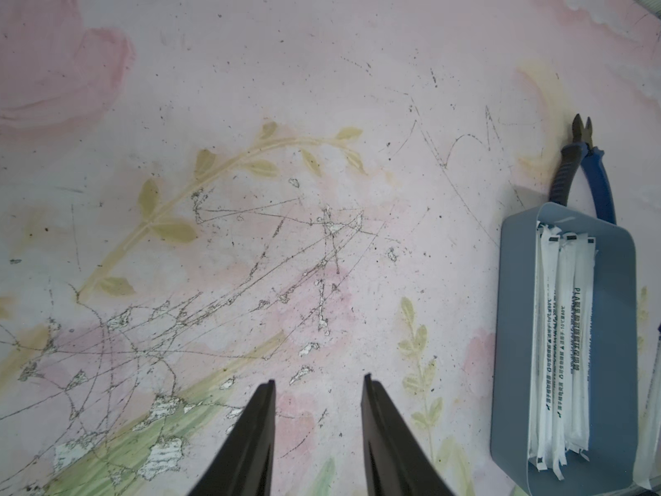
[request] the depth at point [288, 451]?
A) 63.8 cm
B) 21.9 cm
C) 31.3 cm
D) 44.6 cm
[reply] B)
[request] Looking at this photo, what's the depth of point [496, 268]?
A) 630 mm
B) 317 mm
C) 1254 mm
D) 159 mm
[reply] B)
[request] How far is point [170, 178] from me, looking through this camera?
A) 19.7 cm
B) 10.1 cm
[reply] A)
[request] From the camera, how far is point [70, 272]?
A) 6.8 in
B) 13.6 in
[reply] A)
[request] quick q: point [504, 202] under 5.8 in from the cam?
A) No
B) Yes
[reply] A)
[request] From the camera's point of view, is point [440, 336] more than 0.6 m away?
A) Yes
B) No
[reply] B)
